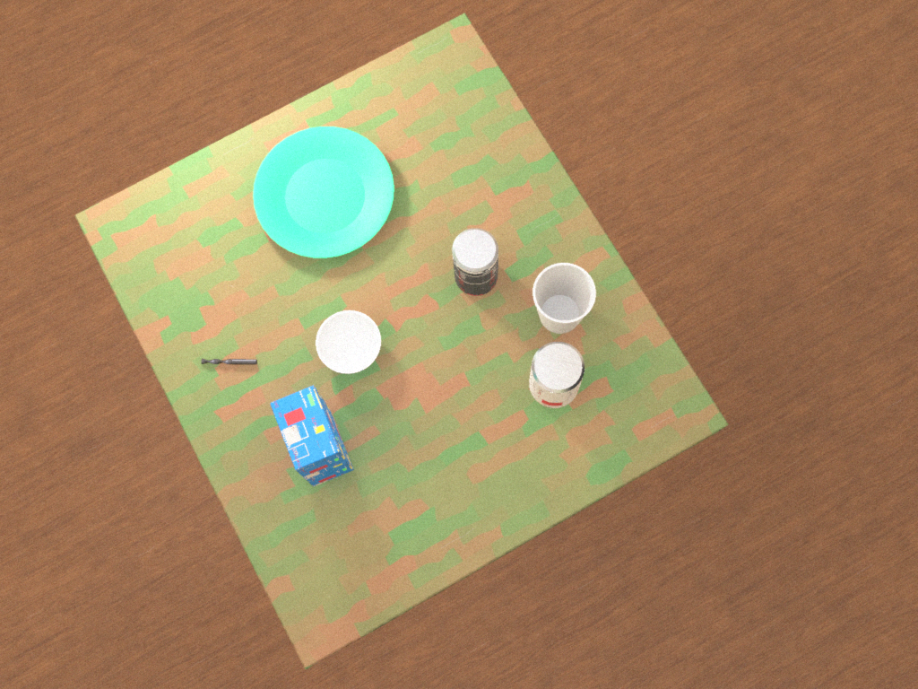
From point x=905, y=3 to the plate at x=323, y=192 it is 1.81 meters.
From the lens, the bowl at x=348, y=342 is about 1.72 meters away.
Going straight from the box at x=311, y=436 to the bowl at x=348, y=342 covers 0.23 meters.
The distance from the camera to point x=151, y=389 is 2.65 meters.
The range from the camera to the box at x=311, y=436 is 1.52 meters.
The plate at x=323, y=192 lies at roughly 1.78 meters from the camera.
